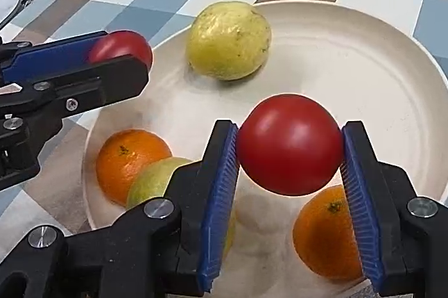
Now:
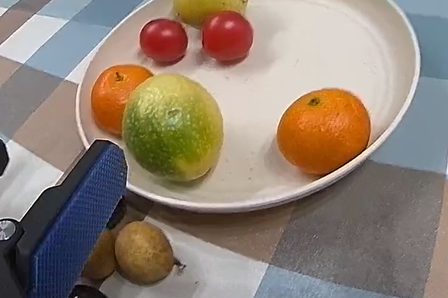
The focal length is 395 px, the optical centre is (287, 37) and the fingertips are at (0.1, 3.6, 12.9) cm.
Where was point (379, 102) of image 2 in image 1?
[413, 176]
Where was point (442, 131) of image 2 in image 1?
out of view
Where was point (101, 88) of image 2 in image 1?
[105, 161]
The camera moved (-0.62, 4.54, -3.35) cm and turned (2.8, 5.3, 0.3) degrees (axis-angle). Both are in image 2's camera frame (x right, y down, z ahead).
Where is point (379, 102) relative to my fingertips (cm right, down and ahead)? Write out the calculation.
Match in image 1: (413, 176)
Lens distortion: too large to triangulate
Depth by eye ≈ 21.8 cm
Right of the camera ≈ 5.2 cm
Down from the camera ≈ 3.7 cm
Offset = (right, down, depth) − fingertips = (5.2, 3.7, 21.8) − (0.1, 3.6, 12.9) = (5.1, 0.1, 8.9) cm
Would the fingertips close on that exact spot? no
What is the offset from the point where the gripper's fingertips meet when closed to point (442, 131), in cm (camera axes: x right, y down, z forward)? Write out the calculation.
Match in image 1: out of view, so can't triangulate
Depth by eye ≈ 20.3 cm
Right of the camera ≈ 8.6 cm
Down from the camera ≈ 5.2 cm
Offset = (right, down, depth) − fingertips = (8.6, 5.2, 20.3) − (0.1, 3.6, 12.9) = (8.5, 1.6, 7.4) cm
Would the fingertips close on that exact spot? no
